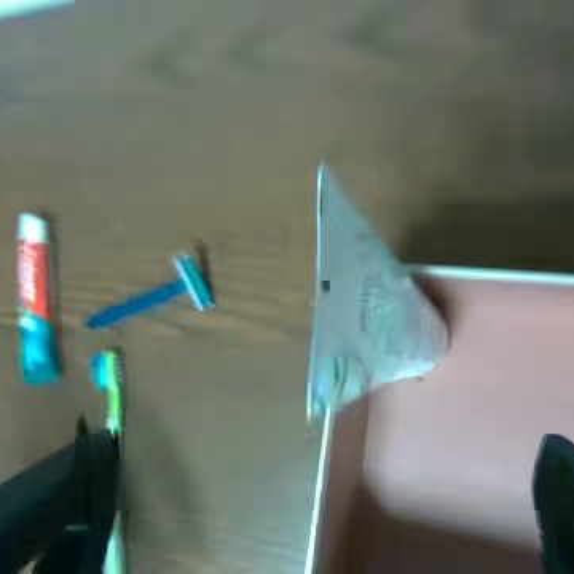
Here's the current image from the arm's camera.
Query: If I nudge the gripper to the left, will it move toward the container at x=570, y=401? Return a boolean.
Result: False
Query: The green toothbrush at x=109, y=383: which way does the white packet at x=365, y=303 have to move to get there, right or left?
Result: Left.
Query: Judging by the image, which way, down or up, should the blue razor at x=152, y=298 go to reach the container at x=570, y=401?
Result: Down.
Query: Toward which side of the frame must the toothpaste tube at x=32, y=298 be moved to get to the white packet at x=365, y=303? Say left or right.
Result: Right.
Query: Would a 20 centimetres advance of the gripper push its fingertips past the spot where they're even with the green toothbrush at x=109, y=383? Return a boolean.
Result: False
